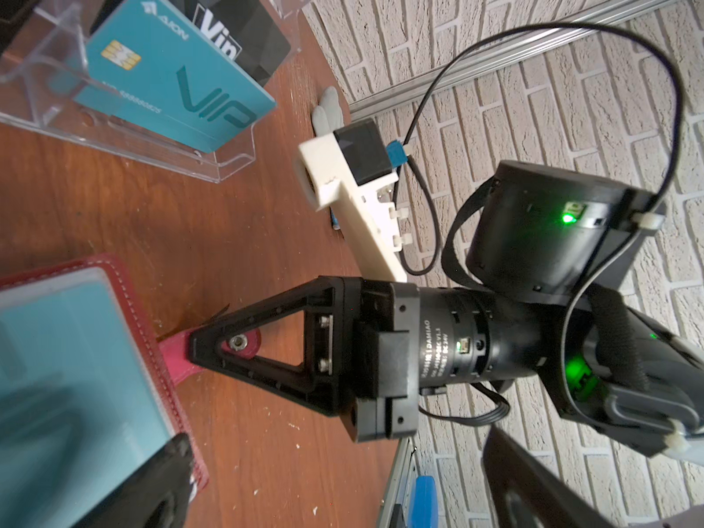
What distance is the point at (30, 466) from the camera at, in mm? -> 79 mm
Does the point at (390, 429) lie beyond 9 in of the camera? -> no
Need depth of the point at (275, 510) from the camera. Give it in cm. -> 18.9 cm
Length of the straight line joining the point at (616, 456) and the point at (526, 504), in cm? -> 72.3 cm
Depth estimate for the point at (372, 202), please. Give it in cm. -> 16.7 cm
